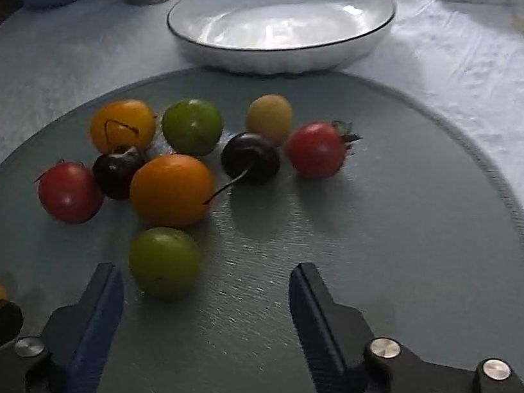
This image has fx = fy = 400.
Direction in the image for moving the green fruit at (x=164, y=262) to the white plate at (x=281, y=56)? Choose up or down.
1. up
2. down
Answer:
1
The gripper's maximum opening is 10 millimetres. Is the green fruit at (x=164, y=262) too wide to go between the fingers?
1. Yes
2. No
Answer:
1
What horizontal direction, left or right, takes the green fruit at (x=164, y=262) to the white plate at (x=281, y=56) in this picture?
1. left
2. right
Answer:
2
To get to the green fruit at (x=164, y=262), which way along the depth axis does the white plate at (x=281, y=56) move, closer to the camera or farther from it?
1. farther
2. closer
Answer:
2
